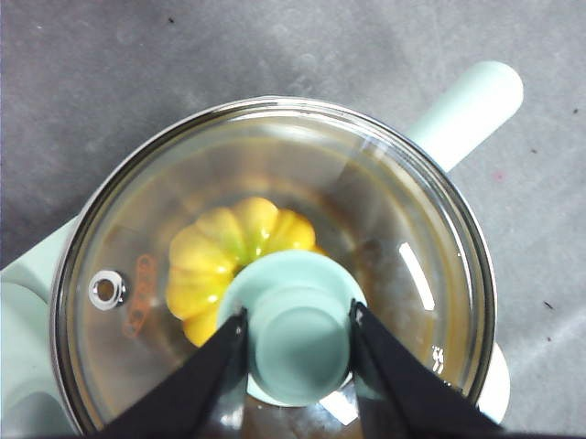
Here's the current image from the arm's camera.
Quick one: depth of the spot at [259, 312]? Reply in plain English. The spot at [259, 312] sits about 0.102 metres away.
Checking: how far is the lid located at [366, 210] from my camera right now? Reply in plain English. 0.169 metres, roughly.
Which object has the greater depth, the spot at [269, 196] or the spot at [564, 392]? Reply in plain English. the spot at [564, 392]
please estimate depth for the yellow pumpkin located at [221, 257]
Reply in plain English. It's roughly 0.169 metres from the lens.
